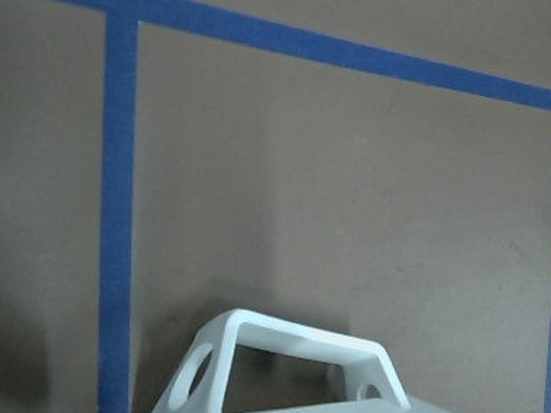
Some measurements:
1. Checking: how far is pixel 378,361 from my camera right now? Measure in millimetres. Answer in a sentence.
Measured from the camera, pixel 378,361 is 223 mm away.
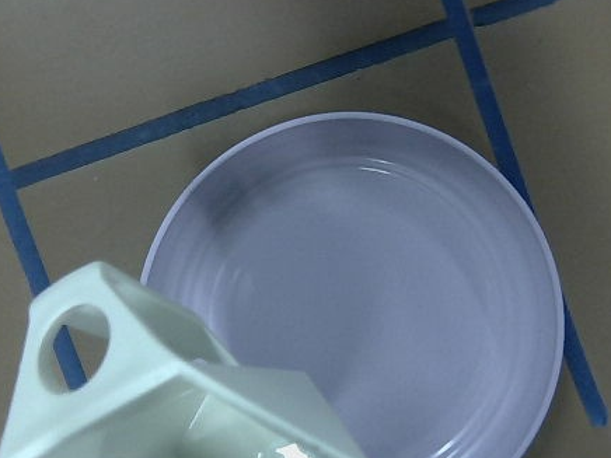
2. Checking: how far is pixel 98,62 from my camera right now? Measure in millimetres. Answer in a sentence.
Measured from the camera, pixel 98,62 is 324 mm away.
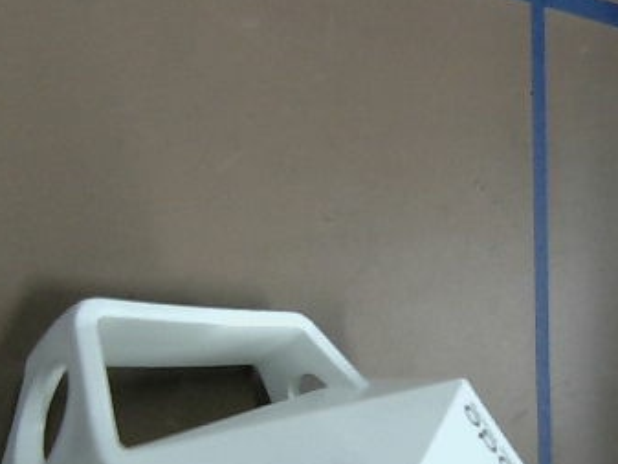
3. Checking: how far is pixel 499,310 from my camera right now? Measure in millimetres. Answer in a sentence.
Measured from the camera, pixel 499,310 is 303 mm away.
